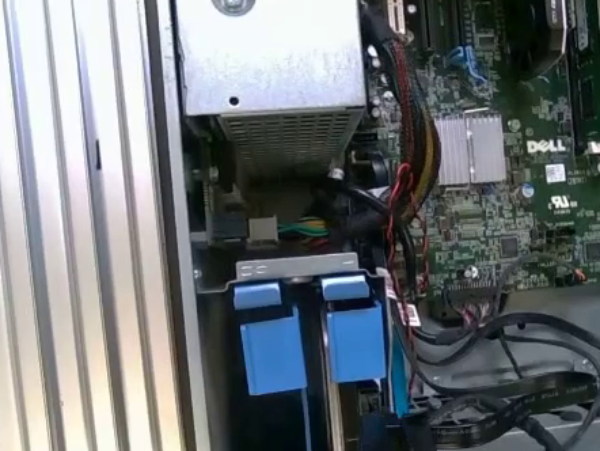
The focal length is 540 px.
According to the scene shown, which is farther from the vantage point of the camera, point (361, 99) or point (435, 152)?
point (435, 152)

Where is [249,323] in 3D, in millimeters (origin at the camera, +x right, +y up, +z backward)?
(-18, -35, -193)

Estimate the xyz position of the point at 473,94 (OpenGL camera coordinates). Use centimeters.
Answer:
(11.0, 8.3, -34.0)

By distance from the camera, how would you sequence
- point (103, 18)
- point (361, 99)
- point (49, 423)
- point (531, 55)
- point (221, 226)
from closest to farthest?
1. point (361, 99)
2. point (221, 226)
3. point (531, 55)
4. point (49, 423)
5. point (103, 18)

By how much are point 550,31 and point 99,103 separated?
27.0cm

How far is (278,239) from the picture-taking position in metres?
0.258

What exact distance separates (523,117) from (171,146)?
246mm

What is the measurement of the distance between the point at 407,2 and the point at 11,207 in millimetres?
277

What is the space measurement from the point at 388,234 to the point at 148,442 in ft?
0.678

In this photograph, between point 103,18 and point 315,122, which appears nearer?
point 315,122

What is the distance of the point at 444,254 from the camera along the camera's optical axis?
0.333 meters

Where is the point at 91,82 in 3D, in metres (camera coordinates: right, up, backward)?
(-0.131, 0.090, -0.360)

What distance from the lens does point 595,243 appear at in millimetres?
337

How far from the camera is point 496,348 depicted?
33.8 centimetres

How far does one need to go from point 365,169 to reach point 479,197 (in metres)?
0.078

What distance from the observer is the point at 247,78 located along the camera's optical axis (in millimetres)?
190

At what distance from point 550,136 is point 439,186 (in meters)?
0.082

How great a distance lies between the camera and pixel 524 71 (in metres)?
0.308

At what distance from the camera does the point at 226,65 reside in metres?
0.190

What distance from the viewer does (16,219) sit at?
349 millimetres

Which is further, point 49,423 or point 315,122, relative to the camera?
point 49,423

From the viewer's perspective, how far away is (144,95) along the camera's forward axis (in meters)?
0.360

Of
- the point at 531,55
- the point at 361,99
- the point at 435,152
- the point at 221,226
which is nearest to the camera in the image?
the point at 361,99
